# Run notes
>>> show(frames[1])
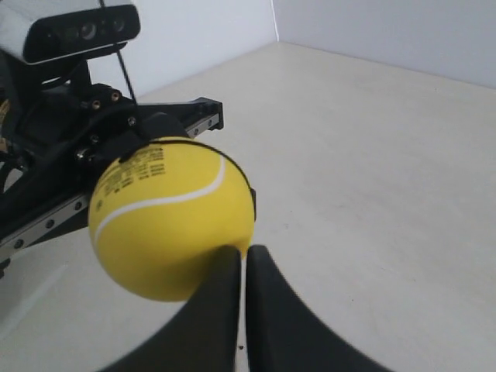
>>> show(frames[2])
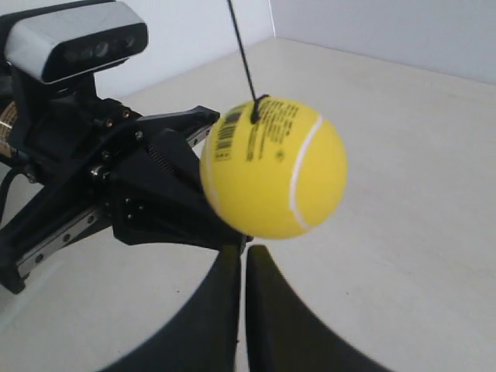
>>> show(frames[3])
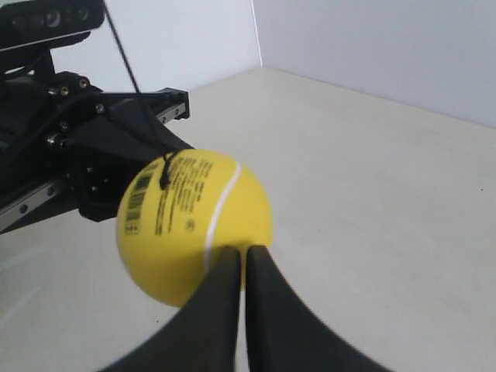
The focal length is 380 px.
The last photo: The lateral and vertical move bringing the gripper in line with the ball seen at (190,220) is 1.6 cm left and 1.9 cm up.
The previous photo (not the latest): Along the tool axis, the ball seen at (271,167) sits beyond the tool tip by 1.0 cm.
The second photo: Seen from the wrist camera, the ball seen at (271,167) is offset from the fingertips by 0.8 cm right.
